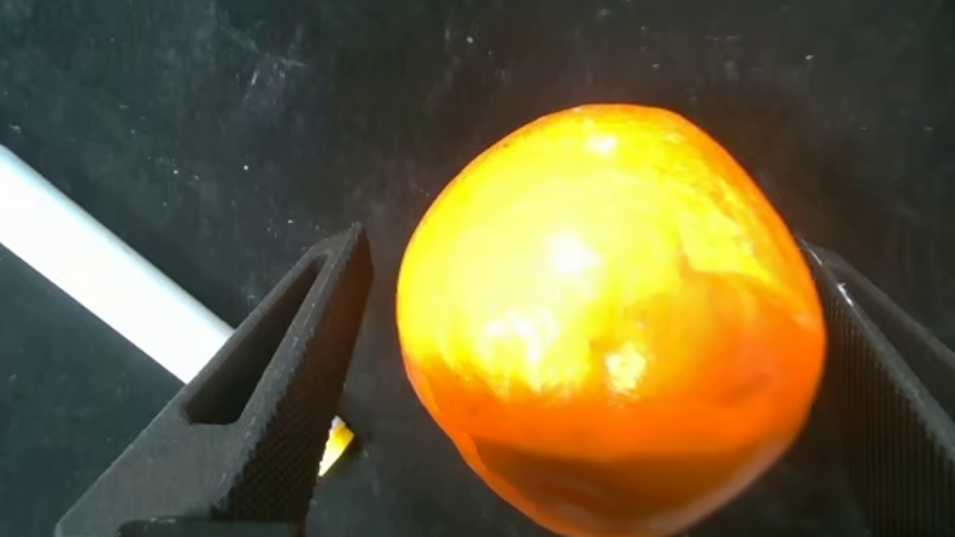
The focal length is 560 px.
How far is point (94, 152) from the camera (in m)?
0.140
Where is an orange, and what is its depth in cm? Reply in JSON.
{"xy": [610, 316], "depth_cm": 7.1}
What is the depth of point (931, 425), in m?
0.076
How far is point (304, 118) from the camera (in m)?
0.135
